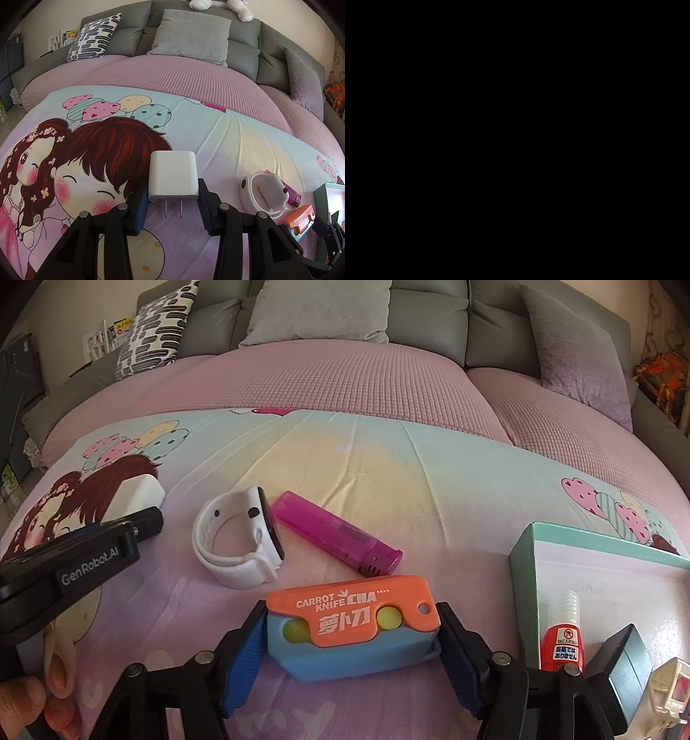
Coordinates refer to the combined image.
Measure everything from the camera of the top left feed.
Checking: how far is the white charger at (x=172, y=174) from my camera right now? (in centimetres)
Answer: 10.4
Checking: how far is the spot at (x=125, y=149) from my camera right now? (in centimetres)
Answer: 14.1
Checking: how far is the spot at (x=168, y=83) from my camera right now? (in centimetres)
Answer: 30.0
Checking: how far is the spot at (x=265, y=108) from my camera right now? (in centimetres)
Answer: 30.1
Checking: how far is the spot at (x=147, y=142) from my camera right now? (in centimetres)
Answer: 15.1
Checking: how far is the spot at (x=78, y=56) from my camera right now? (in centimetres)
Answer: 56.2
